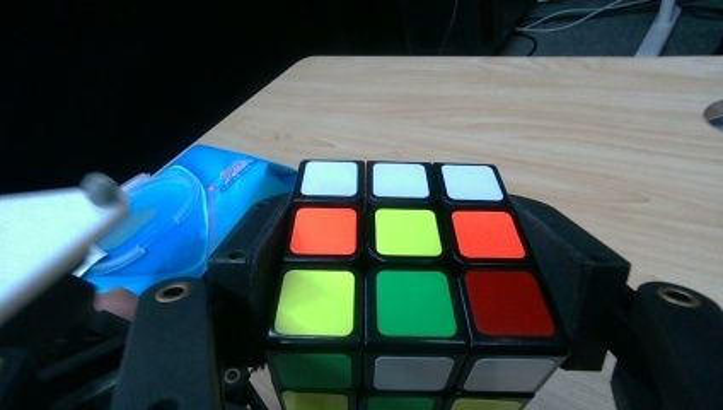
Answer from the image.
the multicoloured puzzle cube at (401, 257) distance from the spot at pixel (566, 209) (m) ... 0.212
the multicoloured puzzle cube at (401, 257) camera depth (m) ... 0.087
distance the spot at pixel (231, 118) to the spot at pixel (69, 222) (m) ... 0.498
